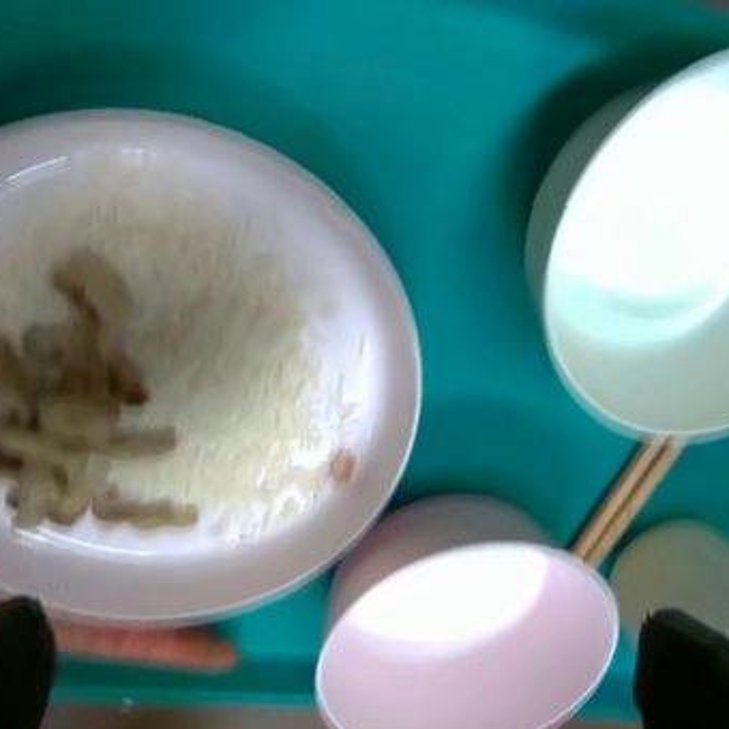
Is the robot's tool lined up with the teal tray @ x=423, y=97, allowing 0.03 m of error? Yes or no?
no
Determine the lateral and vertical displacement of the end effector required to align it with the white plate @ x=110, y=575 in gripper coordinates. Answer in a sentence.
Go 0.09 m left and 0.11 m down.
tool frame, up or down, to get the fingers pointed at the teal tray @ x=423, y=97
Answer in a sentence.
It's up in the gripper's frame.
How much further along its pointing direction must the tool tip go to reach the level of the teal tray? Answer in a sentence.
The teal tray is 0.17 m ahead.
